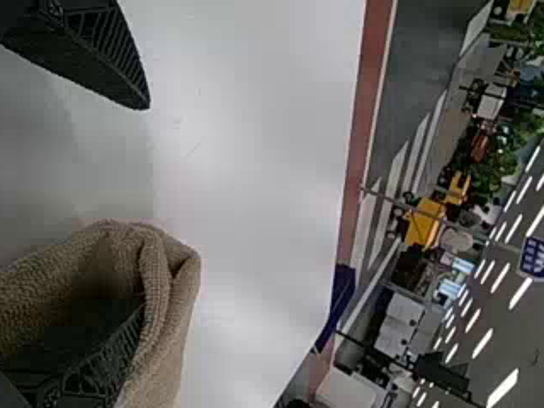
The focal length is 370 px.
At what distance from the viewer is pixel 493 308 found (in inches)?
255.81

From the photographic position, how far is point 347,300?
7.565ft

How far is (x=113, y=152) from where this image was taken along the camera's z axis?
0.210 metres

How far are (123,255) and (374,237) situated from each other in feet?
16.373

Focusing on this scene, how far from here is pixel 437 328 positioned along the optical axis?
7.730 meters

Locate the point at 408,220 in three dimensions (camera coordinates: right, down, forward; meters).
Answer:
(2.046, 0.241, 5.369)

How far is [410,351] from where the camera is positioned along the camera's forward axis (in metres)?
7.646

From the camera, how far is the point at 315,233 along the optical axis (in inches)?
21.32

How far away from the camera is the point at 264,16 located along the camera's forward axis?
268 millimetres

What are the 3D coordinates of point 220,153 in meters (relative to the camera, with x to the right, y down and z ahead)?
(-0.039, -0.039, 0.288)

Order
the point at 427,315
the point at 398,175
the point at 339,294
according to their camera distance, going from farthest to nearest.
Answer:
the point at 427,315 > the point at 398,175 > the point at 339,294

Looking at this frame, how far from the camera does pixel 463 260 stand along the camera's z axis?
7760 millimetres

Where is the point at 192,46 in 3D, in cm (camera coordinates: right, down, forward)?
(-4.8, -9.6, 22.7)

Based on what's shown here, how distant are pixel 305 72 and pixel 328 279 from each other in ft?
1.512

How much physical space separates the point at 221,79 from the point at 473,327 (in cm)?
832.0

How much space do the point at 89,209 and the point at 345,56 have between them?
0.314 meters

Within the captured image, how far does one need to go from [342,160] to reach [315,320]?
365mm

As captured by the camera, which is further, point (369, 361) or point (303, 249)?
point (369, 361)

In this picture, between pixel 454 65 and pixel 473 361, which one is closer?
pixel 454 65

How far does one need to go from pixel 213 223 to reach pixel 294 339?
0.427 metres

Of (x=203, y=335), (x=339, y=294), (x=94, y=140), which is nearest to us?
(x=94, y=140)

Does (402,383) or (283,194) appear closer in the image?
(283,194)

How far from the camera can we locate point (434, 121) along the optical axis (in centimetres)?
539.7
